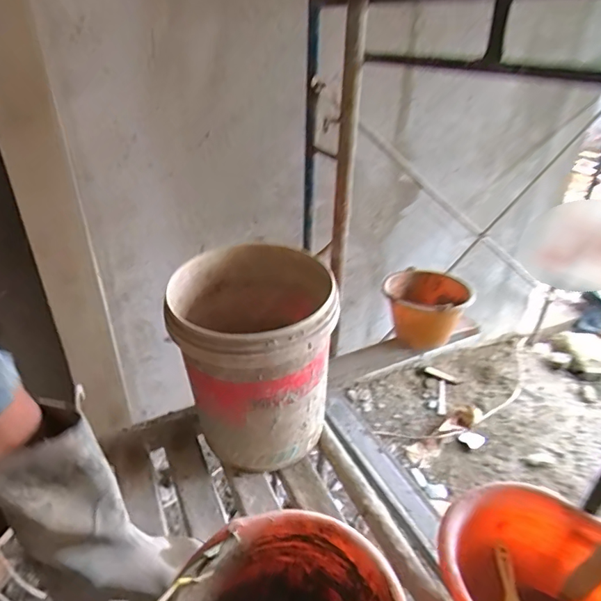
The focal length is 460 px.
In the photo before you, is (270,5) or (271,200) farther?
(271,200)

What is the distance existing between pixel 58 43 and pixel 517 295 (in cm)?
224.2

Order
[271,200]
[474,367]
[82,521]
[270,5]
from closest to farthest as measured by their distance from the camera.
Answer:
[82,521], [270,5], [271,200], [474,367]

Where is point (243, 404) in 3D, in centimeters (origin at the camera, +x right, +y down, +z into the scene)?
(-9.8, 18.0, 79.0)

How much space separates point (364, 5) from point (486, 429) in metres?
1.94

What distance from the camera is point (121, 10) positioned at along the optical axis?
1.22 metres

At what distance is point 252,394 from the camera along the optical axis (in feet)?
2.56

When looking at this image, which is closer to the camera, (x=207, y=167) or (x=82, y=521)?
(x=82, y=521)

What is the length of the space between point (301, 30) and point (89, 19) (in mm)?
601

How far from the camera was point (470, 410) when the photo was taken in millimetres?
2238

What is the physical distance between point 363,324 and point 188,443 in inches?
52.68

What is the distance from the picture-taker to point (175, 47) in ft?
4.31

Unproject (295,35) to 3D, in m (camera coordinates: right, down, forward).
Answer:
(-0.016, -0.818, 1.405)

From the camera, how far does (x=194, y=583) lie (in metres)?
0.55

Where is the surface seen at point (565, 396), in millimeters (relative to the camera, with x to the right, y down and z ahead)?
(1419, 515, 2436)

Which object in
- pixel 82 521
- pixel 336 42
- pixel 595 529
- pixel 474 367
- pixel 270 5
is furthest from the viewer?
pixel 474 367

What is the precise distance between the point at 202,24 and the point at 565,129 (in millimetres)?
1425

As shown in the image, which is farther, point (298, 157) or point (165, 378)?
point (165, 378)

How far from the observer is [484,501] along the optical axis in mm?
759

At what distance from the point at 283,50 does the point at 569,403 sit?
2.19 meters

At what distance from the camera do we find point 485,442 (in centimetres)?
215.6

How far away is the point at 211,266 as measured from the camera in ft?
3.05

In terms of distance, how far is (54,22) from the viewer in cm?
118.5
